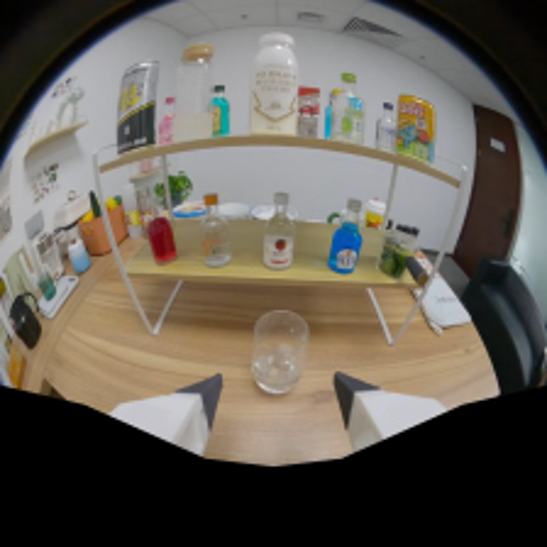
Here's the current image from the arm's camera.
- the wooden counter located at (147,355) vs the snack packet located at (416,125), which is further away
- Farther: the wooden counter
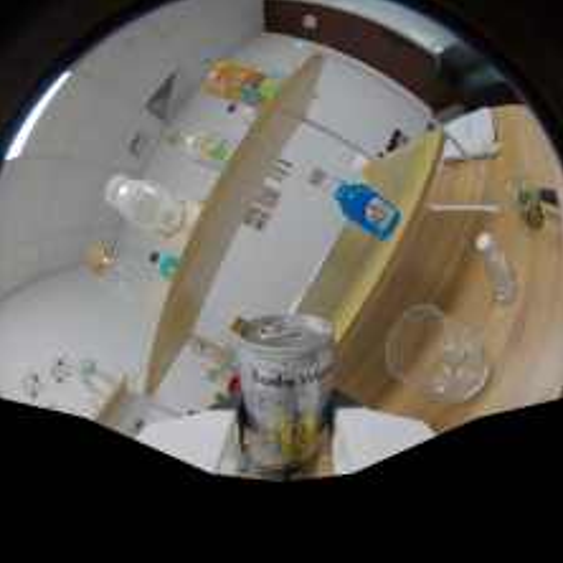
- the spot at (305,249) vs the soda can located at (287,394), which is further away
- Farther: the spot at (305,249)
